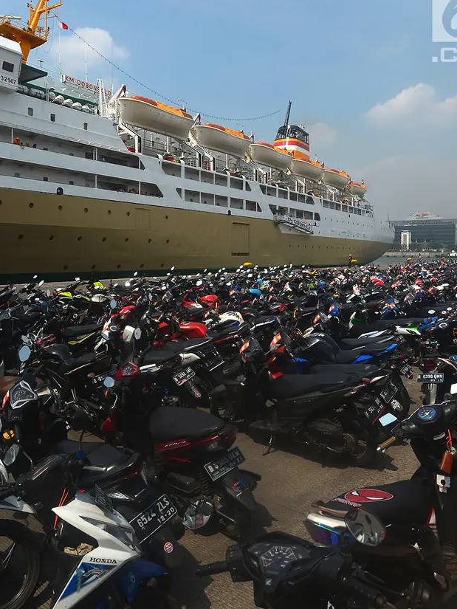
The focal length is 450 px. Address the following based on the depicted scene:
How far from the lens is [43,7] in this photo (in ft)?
85.4

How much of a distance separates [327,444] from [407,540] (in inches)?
83.8

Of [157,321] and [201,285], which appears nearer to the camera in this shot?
[157,321]

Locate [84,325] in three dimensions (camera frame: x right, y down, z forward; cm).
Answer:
(-253, 39, 812)

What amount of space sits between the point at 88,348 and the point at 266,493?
3.70 meters

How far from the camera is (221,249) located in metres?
31.9

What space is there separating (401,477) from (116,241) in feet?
77.0

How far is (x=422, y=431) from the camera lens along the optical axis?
2.45 m

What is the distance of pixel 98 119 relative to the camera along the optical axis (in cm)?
2543

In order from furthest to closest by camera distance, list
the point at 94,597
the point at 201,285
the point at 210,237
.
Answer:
the point at 210,237
the point at 201,285
the point at 94,597

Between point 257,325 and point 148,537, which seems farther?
point 257,325

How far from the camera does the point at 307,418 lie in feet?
14.0

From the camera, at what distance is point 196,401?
5478 mm

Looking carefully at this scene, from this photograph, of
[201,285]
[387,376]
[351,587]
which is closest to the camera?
[351,587]

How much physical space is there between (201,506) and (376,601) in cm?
180

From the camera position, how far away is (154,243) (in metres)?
27.6

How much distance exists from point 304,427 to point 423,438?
1835 mm

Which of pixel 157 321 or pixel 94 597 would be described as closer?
pixel 94 597

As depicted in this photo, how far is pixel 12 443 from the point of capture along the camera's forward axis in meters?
3.16

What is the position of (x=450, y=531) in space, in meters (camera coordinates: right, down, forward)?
(1.23, 1.26, 2.38)

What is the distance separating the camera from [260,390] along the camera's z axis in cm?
487

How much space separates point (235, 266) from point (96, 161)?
479 inches

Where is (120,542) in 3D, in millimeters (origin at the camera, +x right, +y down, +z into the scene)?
(-435, 964, 1786)
